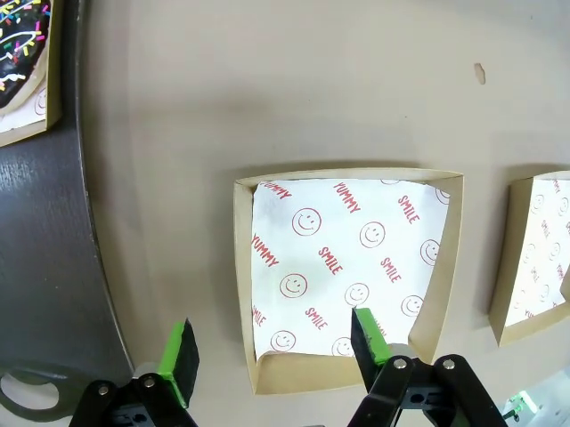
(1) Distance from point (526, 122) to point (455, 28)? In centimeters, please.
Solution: 9.8 cm.
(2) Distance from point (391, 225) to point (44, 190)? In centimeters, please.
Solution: 23.3 cm.
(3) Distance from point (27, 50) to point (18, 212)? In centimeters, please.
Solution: 11.4 cm.
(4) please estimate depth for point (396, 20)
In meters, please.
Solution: 0.173 m.
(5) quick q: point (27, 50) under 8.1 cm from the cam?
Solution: No.
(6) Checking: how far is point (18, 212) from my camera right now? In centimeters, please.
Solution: 17.5 cm.
